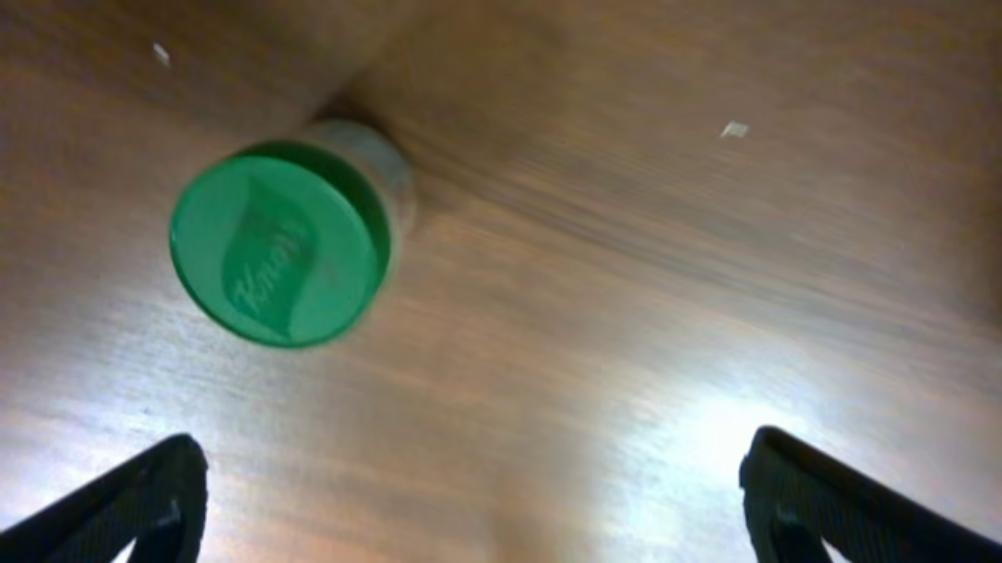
Can I get the width of the green label seen at (270, 258), in cm? -> Around 2.5 centimetres across.
Between the green-lidded jar seen at (293, 219) and the green label seen at (270, 258), what's the distance, in cm? -> Roughly 1.6 centimetres in a straight line.
From where this photo was taken, how far away is the green label seen at (270, 258), in cm? -> Its depth is about 16.0 centimetres.
